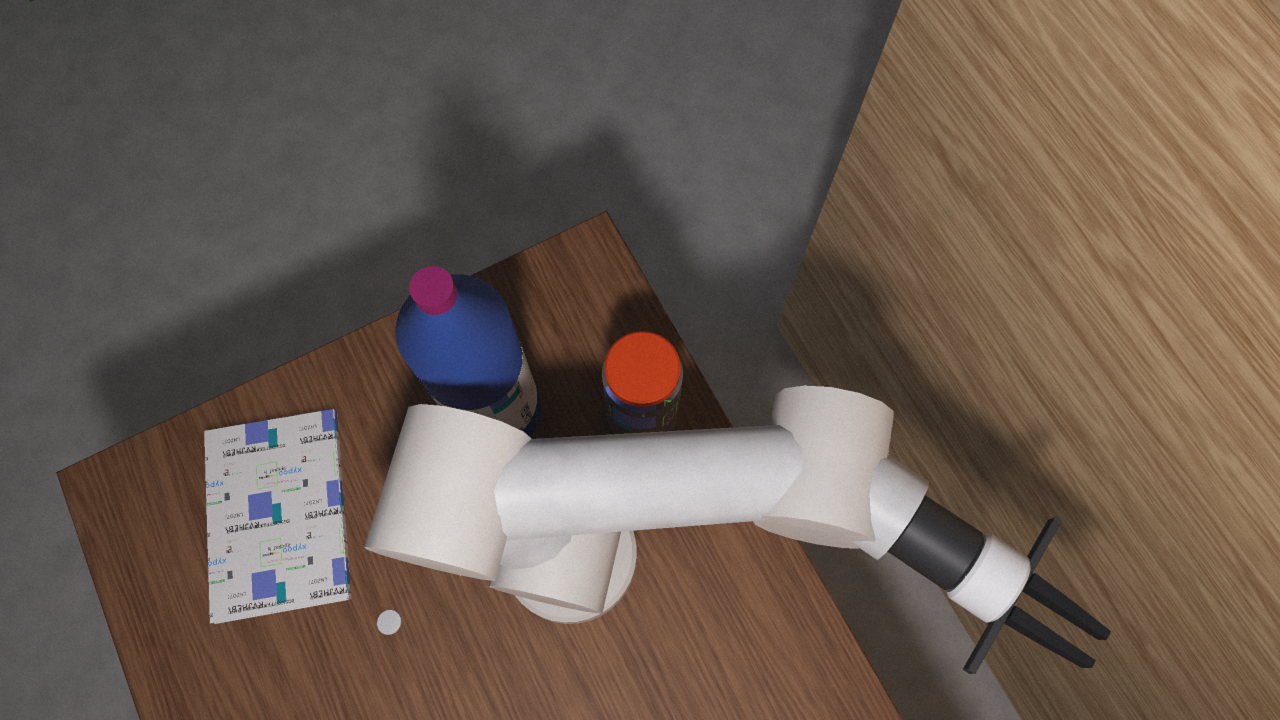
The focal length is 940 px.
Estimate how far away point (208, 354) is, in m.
1.804
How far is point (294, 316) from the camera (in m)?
1.829
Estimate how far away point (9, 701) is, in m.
1.602
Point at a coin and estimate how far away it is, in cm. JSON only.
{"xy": [389, 622], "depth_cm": 86.8}
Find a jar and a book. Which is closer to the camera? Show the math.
Jar: pixel (642, 384), depth: about 78.4 cm
Book: pixel (275, 516), depth: about 89.1 cm
Comparison: 78.4 < 89.1
Answer: jar
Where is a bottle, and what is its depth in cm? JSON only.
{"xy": [467, 348], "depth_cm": 68.4}
